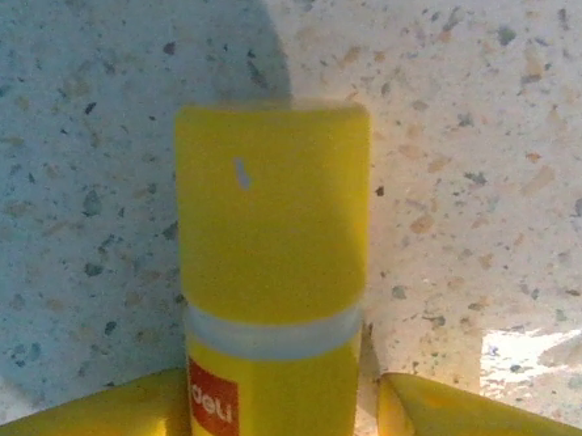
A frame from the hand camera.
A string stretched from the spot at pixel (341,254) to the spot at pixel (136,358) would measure 2.0 inches.
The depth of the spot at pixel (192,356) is 2.7 inches.
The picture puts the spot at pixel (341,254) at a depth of 2.4 inches.
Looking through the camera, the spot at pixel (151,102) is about 3.1 inches away.
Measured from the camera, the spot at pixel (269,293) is 2.4 inches away.
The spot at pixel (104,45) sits 3.0 inches from the camera.
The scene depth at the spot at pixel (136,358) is 3.6 inches.
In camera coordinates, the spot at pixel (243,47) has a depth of 2.9 inches.
